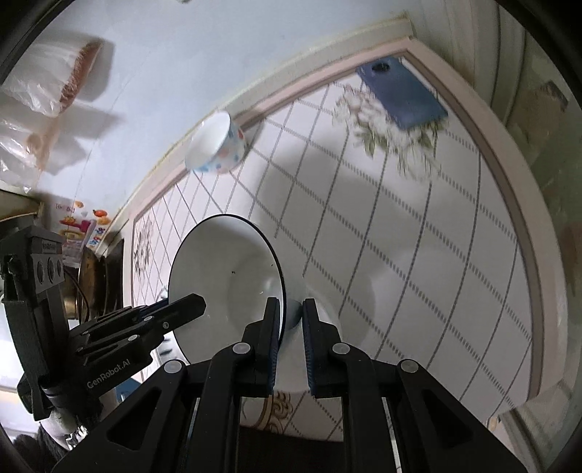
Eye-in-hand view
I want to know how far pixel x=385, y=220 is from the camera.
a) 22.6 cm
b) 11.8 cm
a)
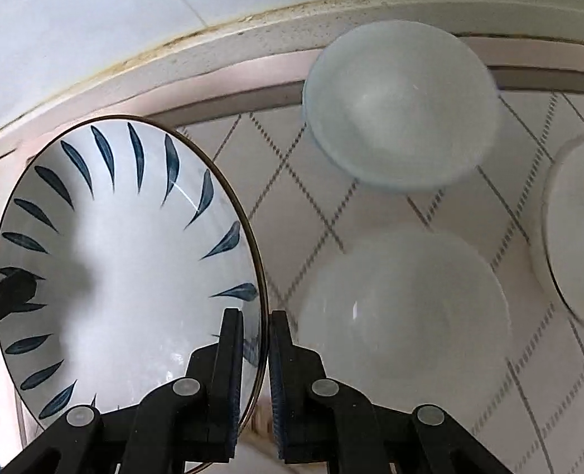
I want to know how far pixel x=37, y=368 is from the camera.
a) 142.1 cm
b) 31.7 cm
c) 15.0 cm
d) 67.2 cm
c)
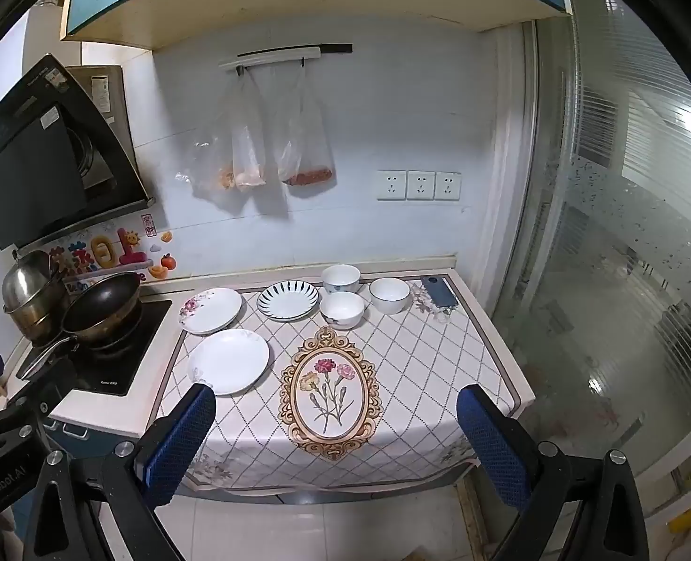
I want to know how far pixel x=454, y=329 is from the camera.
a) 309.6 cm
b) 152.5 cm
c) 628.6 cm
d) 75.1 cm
d)
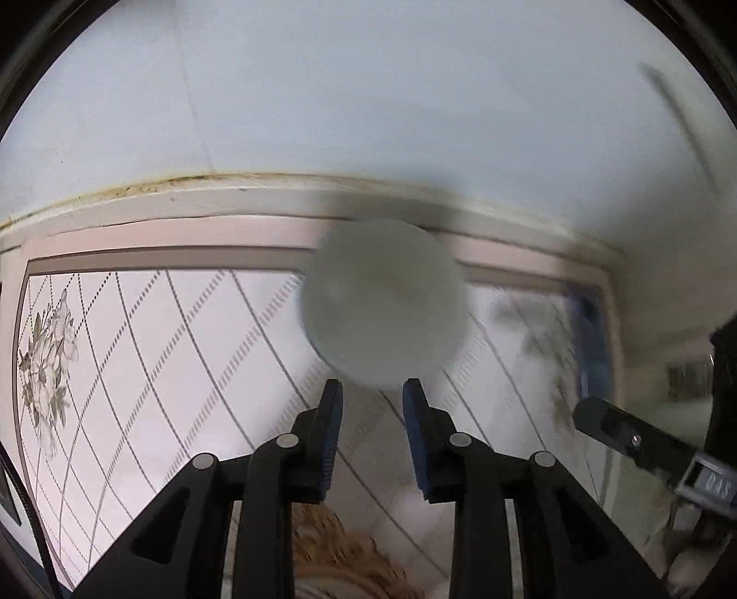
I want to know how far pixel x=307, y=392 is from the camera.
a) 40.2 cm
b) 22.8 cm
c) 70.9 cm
b)
